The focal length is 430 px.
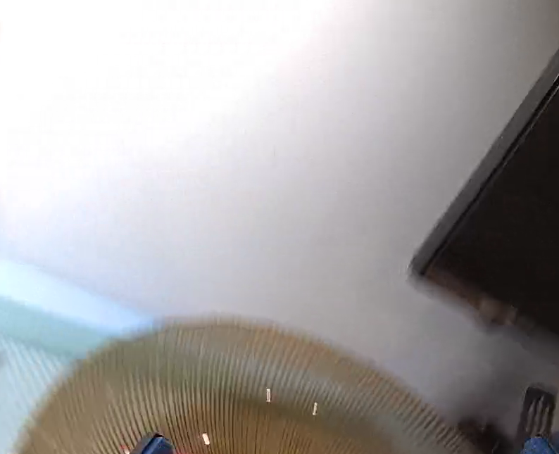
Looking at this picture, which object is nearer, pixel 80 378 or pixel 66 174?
pixel 80 378

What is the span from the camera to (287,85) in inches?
11.20

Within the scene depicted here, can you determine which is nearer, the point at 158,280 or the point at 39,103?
the point at 39,103

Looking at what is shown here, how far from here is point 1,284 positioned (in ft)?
0.872

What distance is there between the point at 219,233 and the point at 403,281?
15.2cm

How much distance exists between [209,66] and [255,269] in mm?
156

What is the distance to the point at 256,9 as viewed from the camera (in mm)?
263

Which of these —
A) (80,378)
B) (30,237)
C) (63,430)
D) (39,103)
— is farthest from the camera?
(30,237)

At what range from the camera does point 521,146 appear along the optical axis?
0.190 meters

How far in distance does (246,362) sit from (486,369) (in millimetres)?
277

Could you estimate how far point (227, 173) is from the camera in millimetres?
307

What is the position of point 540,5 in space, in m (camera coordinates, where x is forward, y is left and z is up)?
(0.254, -0.181, 0.179)

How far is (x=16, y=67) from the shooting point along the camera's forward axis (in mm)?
265

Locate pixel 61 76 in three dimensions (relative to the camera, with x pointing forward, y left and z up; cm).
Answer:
(27.2, 15.7, 11.4)

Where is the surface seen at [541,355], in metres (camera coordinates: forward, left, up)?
(0.382, -0.274, -0.127)

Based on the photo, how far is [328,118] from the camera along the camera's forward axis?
294mm

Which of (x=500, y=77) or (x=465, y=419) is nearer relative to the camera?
(x=500, y=77)

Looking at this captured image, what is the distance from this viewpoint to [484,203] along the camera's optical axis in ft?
0.662

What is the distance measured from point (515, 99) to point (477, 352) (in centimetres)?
24.0

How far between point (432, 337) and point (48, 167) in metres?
0.354

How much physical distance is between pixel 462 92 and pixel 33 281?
0.340 meters

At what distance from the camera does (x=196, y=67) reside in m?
0.277

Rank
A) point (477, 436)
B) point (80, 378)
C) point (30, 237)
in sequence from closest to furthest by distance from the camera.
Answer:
1. point (80, 378)
2. point (30, 237)
3. point (477, 436)
